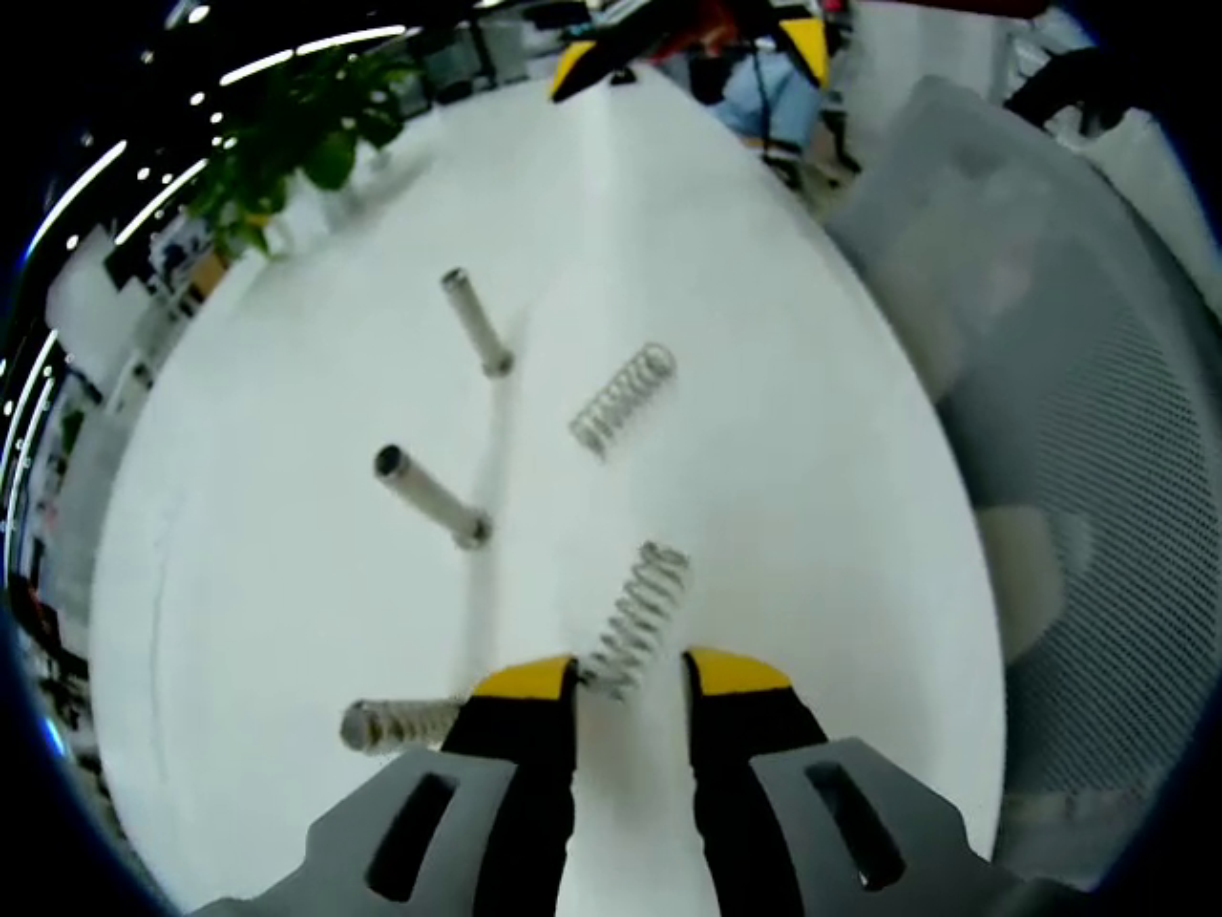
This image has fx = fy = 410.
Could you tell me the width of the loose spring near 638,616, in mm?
That'd be about 20 millimeters.

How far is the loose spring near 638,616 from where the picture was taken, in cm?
That's 12.9 centimeters.

